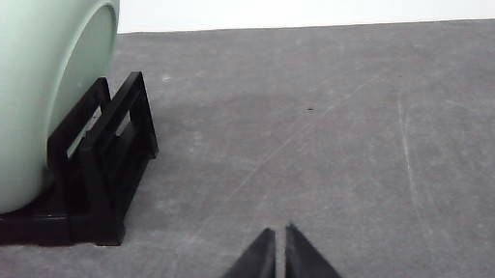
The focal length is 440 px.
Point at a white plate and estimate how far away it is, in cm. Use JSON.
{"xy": [42, 49], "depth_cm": 22.2}
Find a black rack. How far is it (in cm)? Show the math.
Location: (82, 207)
Endpoints: (48, 156), (124, 234)
Span in the image = √((124 − 48)² + (234 − 156)²) = 109 px
True span ≈ 7.4 cm
Distance from the camera = focal length × true span / span in the image = 440 × 7.4 / 109 = 29.9 cm
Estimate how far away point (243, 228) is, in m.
0.31
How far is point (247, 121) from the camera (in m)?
0.44
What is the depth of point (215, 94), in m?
0.50
